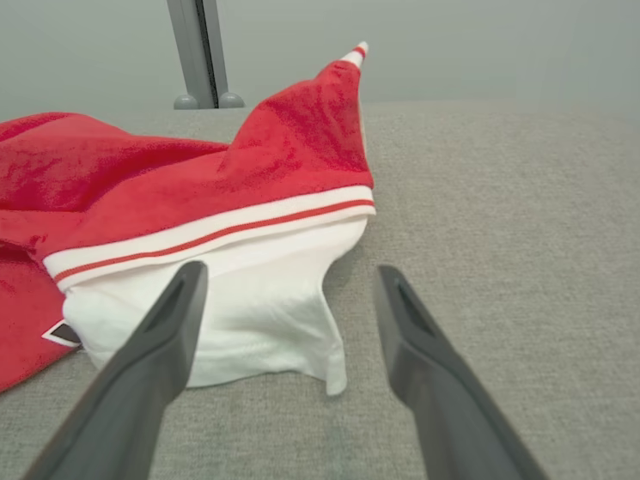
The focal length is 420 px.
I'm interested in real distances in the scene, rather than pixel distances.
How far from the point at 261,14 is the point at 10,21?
347 mm

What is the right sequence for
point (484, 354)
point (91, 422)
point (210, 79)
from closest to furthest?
point (91, 422)
point (484, 354)
point (210, 79)

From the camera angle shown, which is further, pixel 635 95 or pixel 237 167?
pixel 635 95

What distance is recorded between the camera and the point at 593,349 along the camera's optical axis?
0.193 meters

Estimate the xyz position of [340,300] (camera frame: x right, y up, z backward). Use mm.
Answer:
(10, -30, -206)

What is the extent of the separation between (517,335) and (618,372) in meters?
0.043

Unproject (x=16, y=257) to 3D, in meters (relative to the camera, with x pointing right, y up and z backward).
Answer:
(-0.145, -0.008, -0.190)

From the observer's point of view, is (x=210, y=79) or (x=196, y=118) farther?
(x=210, y=79)

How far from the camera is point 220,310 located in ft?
0.562

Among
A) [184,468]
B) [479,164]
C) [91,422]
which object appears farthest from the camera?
[479,164]

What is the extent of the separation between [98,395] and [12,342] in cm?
14.5

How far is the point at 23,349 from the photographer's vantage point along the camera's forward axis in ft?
0.561

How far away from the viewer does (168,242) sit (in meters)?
0.193

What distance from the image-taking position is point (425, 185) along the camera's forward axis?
0.909ft

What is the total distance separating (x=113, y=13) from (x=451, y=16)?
0.455m

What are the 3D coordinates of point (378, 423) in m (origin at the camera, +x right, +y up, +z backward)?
(0.023, -0.073, -0.166)

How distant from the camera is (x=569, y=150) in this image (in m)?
0.319

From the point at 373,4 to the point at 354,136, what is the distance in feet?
1.453

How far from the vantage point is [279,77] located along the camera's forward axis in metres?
0.625

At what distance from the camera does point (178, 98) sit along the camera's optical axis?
635 mm

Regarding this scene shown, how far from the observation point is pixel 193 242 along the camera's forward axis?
195mm

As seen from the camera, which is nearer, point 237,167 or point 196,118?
point 237,167

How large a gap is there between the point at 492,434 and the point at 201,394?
13.4 centimetres
